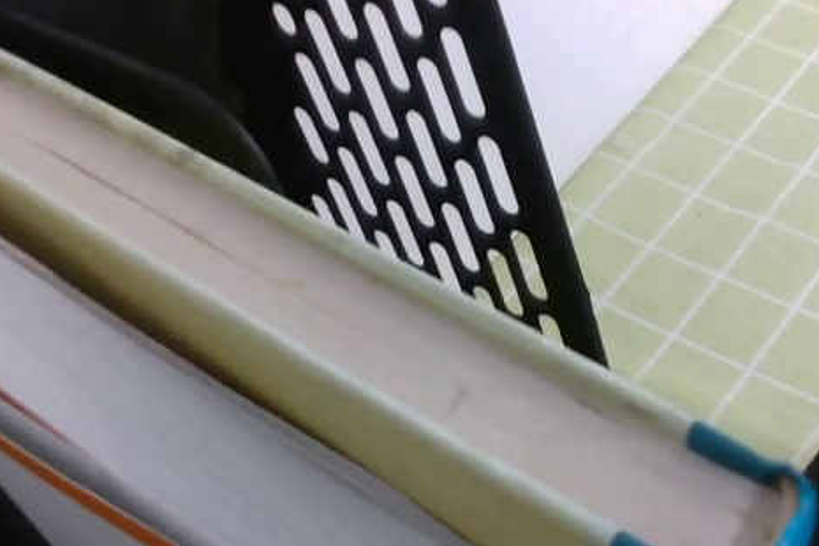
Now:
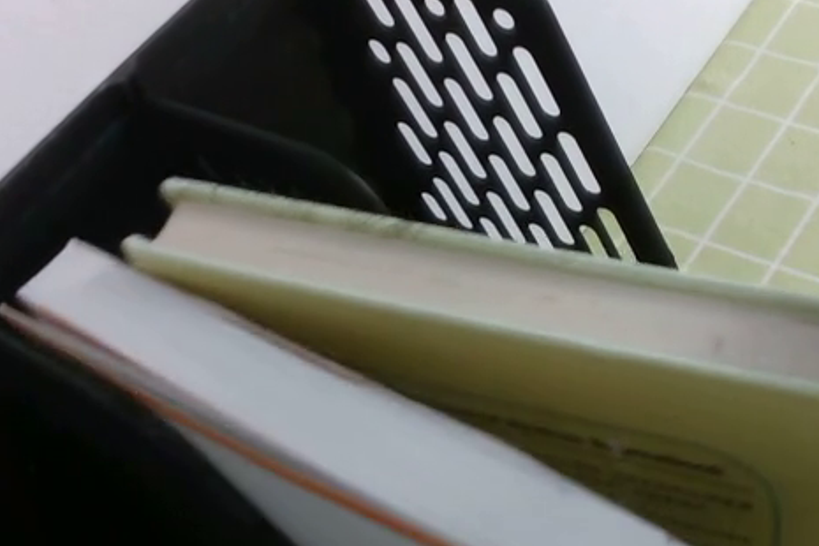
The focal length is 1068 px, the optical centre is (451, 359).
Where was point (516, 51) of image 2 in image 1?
[445, 33]
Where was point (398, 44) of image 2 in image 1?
[307, 13]
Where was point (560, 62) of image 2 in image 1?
[495, 51]
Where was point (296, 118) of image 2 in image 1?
[177, 79]
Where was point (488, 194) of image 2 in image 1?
[389, 203]
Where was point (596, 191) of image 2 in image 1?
[513, 210]
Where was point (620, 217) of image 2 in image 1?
[537, 245]
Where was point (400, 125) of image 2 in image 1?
[297, 111]
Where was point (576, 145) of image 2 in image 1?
[499, 153]
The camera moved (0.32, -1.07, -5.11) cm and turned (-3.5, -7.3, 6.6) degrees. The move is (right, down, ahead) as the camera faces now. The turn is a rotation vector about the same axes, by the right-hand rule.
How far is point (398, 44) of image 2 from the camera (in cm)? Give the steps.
In image 1: (307, 13)
Lens distortion: small
Without the rotation = (307, 13) rotated by (3.5, 7.3, -6.6) degrees = (399, -45)
Parallax in y = -45 - 44 = -89 px
Pixels from centre = -45 - 359 = -404 px
Depth = (focal length · move down - pixels from centre · move ahead) / parallax = (1068 · (-1.07) - (-404) · (-5.11)) / (-89) = (-1142.76 - 2064.44) / (-89) = -3207.2 / (-89) = 36.0 cm
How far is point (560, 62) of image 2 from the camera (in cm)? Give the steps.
In image 1: (495, 51)
Lens distortion: small
Without the rotation = (495, 51) rotated by (3.5, 7.3, -6.6) degrees = (594, -36)
Parallax in y = -36 - 62 = -98 px
Pixels from centre = -36 - 359 = -395 px
Depth = (focal length · move down - pixels from centre · move ahead) / parallax = (1068 · (-1.07) - (-395) · (-5.11)) / (-98) = (-1142.76 - 2018.45) / (-98) = -3161.21 / (-98) = 32.3 cm
